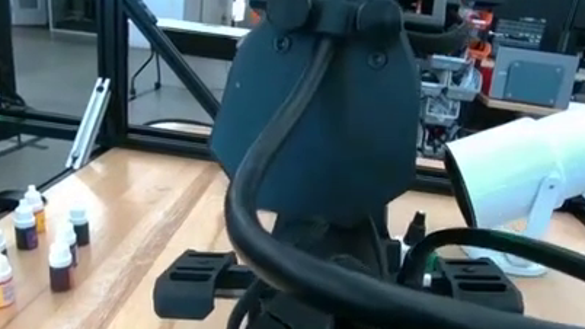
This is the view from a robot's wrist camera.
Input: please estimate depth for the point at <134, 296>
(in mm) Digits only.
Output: 397
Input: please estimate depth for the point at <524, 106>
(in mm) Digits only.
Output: 2129
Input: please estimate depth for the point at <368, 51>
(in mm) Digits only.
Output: 139
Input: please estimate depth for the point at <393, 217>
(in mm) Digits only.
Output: 618
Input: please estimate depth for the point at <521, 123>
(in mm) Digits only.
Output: 514
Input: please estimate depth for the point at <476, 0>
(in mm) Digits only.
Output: 2121
